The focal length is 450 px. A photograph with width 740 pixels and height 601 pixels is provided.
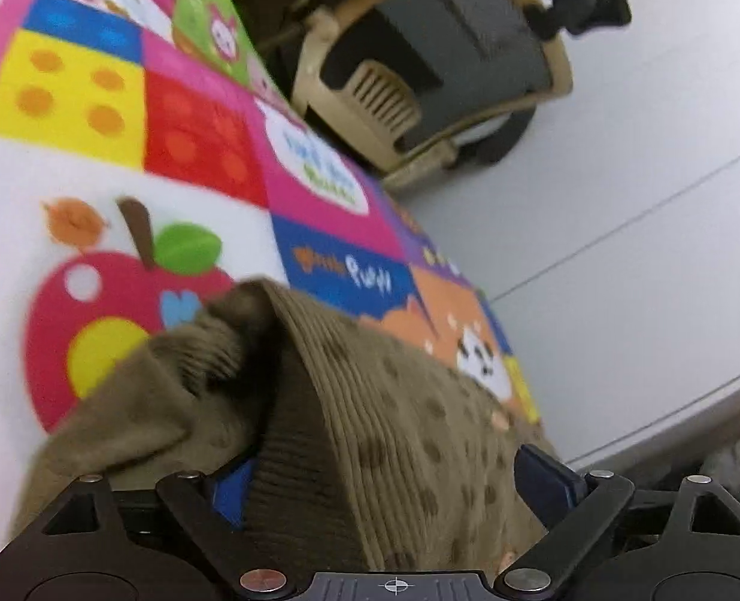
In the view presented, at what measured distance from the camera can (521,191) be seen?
0.967 metres

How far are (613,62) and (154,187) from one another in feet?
3.821

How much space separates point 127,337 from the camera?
0.155 m

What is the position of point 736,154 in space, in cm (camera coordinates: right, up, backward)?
(73.2, 32.3, -64.2)

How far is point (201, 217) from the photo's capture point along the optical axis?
22.6cm

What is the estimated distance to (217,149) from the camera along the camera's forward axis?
0.870 ft

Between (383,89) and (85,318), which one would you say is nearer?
(85,318)

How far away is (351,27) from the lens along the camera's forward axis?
768mm

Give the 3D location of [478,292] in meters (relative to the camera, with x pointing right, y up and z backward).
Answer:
(0.155, 0.013, -0.631)

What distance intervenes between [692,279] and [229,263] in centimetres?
77.9

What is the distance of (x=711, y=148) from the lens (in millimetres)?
686

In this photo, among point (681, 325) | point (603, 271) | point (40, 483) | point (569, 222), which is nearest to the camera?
point (40, 483)

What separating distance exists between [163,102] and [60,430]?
21.0 centimetres

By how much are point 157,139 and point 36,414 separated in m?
0.169

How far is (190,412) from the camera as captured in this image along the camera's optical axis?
0.450 ft

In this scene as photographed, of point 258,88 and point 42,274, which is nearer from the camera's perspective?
point 42,274

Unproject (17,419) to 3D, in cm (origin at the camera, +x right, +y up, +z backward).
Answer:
(-11.2, -3.3, -10.3)

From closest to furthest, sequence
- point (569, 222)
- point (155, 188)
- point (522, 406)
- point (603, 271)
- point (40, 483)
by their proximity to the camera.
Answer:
point (40, 483), point (155, 188), point (522, 406), point (603, 271), point (569, 222)

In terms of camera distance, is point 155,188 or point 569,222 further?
point 569,222

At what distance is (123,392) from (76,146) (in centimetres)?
12.9

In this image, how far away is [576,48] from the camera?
3.290ft

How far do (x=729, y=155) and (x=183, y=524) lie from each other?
102.0 cm

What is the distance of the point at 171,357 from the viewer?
14.0 cm
